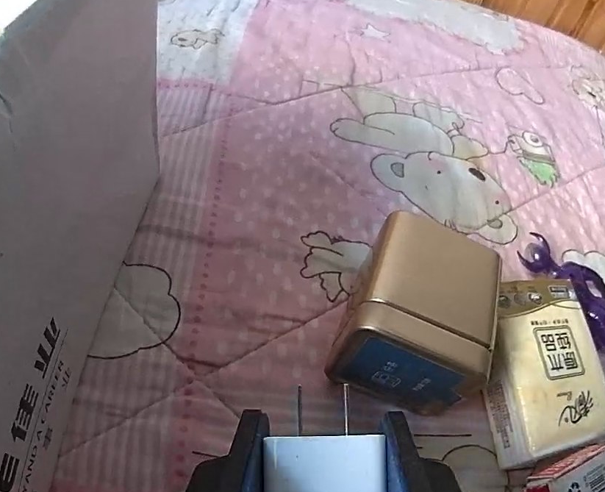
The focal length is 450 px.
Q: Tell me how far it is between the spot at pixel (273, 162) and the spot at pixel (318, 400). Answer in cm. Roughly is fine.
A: Estimated: 12 cm.
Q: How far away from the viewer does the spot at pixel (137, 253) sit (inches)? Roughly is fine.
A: 7 in, roughly.
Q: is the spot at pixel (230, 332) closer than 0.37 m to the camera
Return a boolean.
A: true
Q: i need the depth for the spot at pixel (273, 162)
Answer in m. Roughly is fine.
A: Looks like 0.23 m.
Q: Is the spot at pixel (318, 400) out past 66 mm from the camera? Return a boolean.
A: true
